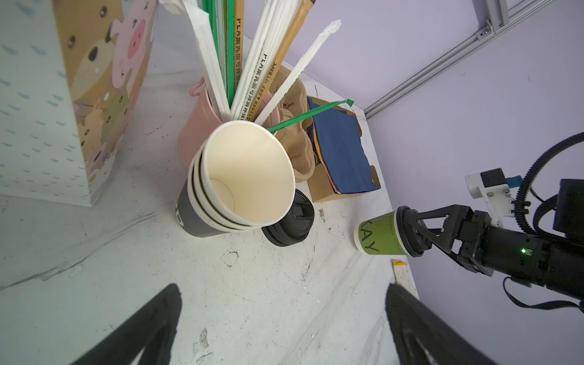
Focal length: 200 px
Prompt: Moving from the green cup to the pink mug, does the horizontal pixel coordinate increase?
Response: No

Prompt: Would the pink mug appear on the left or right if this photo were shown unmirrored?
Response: Left

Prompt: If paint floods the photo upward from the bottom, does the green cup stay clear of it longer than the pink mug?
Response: No

